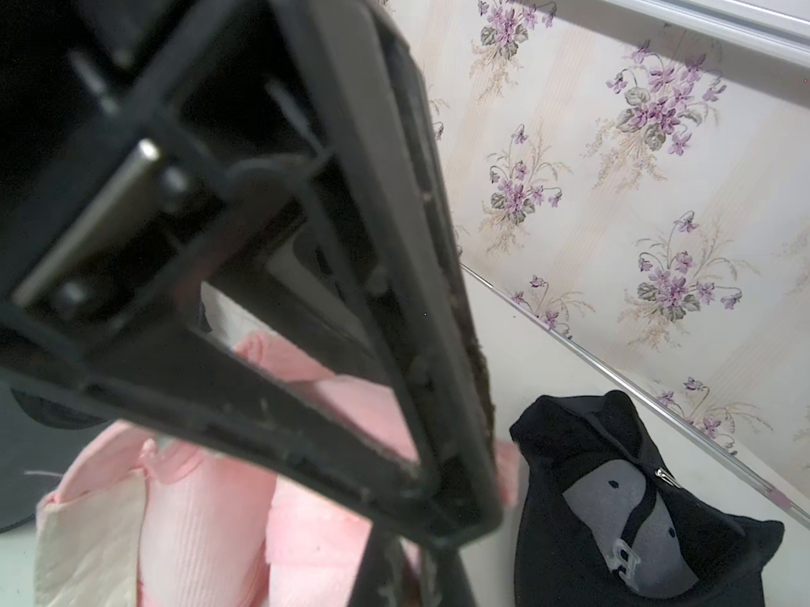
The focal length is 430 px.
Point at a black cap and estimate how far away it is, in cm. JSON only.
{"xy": [637, 567], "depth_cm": 38.3}
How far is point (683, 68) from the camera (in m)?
0.465
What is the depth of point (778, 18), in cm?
37.5
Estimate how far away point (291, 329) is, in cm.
10.6
